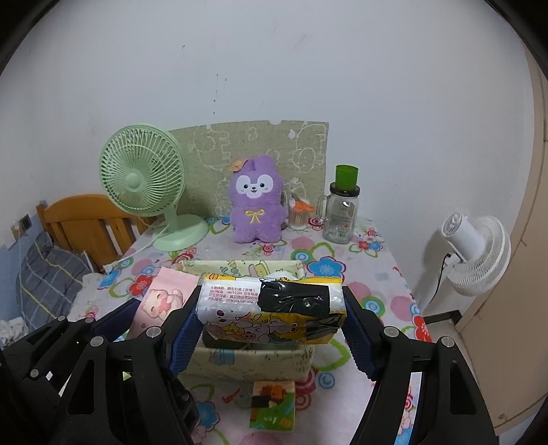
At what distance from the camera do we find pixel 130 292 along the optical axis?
37.6 centimetres

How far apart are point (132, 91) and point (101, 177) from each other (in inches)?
12.75

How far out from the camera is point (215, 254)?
0.495m

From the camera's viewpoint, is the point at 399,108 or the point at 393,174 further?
the point at 393,174

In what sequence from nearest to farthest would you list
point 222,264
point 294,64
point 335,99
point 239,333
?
point 239,333 < point 222,264 < point 294,64 < point 335,99

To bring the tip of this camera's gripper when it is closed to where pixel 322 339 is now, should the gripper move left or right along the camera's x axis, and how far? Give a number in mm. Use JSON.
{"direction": "right", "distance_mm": 28}

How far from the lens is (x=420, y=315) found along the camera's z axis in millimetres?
309

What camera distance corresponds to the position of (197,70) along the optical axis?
0.415m

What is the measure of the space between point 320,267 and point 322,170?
277 millimetres

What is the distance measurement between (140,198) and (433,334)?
1.561m

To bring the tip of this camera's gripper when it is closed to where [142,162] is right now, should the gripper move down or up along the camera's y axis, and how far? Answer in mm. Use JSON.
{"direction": "up", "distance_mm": 179}

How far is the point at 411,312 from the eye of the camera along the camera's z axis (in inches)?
12.60

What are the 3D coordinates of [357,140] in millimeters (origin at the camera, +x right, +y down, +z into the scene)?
(232, -257, 504)

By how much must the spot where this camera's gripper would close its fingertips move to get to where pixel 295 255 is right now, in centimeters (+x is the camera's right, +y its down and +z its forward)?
(5.2, 1.3, 35.3)

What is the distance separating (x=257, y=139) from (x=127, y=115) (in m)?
0.442

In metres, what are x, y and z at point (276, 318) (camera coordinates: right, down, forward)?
(0.002, 0.038, 0.092)

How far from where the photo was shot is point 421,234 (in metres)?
0.640

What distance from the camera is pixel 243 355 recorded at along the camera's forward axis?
0.188m

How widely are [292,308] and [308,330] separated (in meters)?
0.019

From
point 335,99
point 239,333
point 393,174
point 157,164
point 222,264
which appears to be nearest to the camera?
point 239,333

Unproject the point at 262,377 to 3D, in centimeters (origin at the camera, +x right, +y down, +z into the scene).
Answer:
(-1.2, 18.0, 22.2)

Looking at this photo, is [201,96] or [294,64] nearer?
[294,64]

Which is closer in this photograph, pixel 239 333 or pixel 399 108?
pixel 239 333

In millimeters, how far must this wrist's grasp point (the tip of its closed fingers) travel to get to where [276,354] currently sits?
103

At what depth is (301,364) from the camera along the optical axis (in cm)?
20.2

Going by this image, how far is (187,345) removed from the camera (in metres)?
0.077

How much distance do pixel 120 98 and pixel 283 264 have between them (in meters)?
0.706
